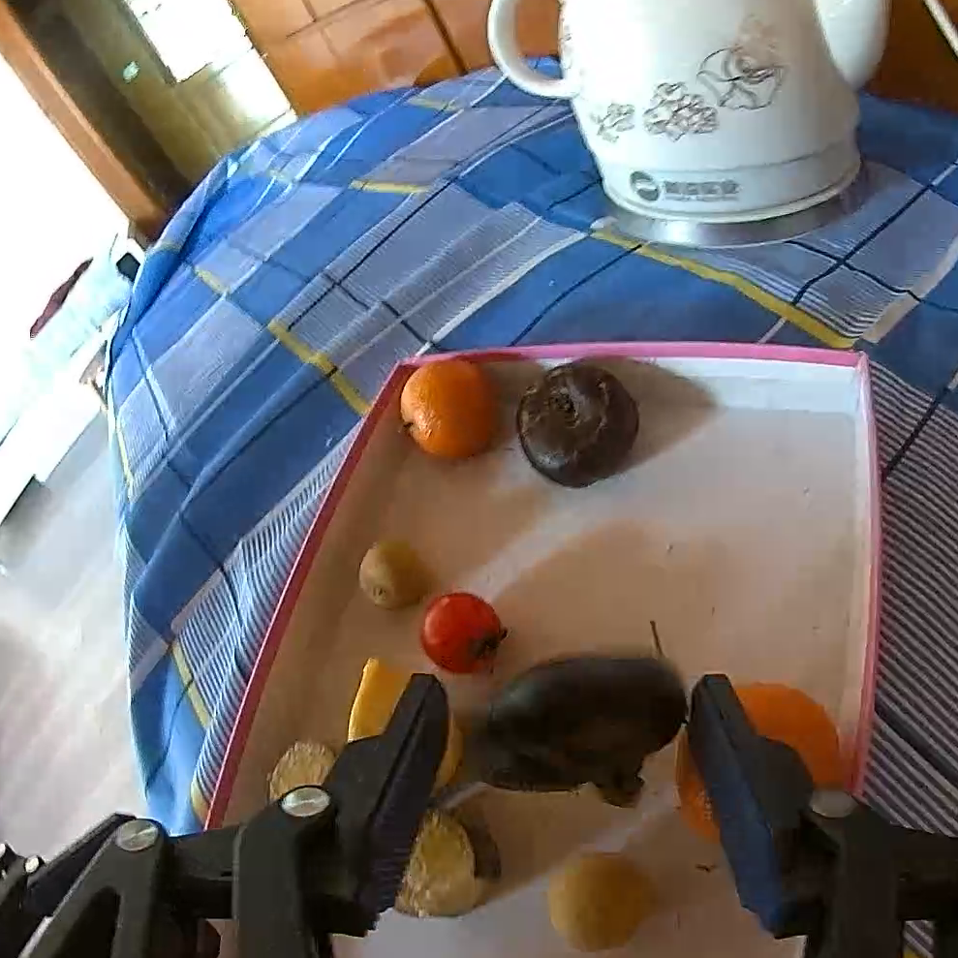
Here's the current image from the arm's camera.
Prompt: Sharing only one half of the picture, right or left, which half would mostly leave out the white electric kettle?
Response: left

Prompt: Suppose the white electric kettle gets bumped rightward in the photo. Does that move it toward the centre?
Response: no

Prompt: In a list sorted by increasing x-coordinate, would an object exactly at the image centre come before or after the tray near [738, 531]?
Response: before

